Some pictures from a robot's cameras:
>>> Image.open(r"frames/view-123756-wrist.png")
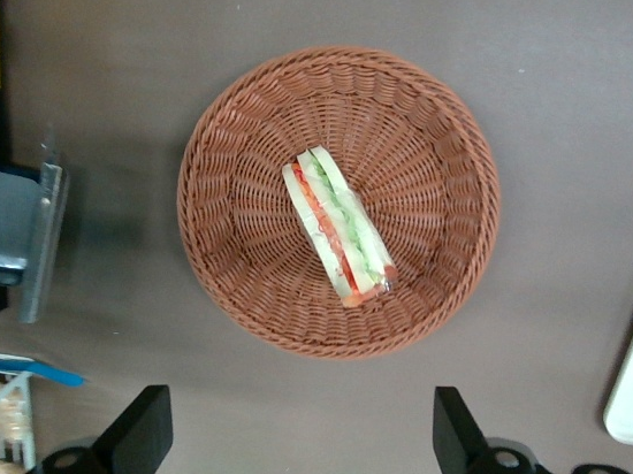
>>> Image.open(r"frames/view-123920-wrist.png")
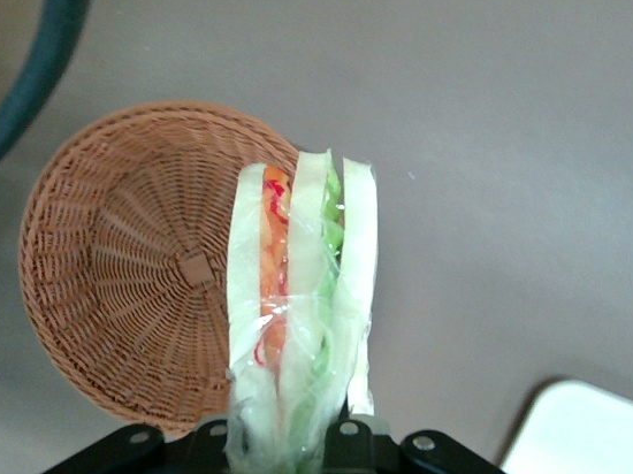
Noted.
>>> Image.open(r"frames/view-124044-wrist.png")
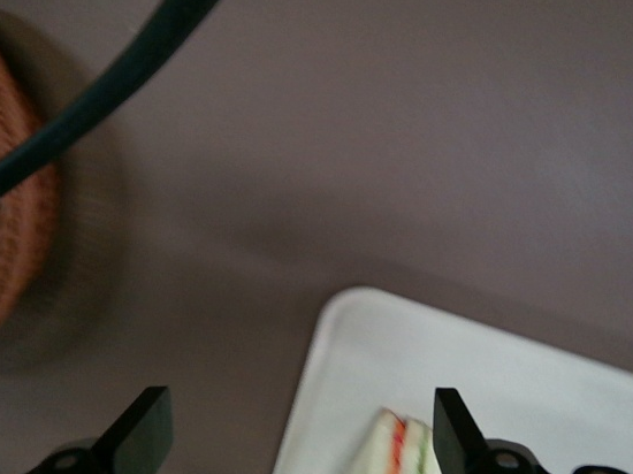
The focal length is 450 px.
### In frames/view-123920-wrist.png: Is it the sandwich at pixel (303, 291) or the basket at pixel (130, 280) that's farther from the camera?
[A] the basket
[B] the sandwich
[A] the basket

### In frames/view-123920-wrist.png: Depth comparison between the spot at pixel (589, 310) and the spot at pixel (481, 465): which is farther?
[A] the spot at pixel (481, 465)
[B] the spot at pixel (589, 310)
[B] the spot at pixel (589, 310)

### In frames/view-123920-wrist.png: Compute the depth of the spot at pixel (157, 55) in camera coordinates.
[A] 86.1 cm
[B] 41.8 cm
[B] 41.8 cm

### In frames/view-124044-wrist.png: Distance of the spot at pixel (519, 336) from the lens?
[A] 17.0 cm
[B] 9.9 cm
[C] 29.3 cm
[C] 29.3 cm

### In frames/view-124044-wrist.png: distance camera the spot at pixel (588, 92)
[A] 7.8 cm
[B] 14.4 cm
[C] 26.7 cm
[C] 26.7 cm

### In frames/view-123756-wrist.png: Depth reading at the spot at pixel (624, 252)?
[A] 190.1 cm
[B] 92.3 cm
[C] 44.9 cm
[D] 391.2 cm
[C] 44.9 cm

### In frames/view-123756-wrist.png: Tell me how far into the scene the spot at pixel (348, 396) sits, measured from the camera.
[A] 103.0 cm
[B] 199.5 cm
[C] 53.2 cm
[C] 53.2 cm

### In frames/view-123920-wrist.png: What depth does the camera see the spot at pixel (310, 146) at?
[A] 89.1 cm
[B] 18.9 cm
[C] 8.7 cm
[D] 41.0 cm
[D] 41.0 cm

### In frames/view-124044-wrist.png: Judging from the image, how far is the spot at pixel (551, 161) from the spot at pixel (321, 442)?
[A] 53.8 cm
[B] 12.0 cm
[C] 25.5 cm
[C] 25.5 cm

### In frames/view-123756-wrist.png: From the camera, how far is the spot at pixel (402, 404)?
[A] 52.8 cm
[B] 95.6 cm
[A] 52.8 cm

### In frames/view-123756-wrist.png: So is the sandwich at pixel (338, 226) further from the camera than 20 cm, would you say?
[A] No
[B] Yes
[B] Yes

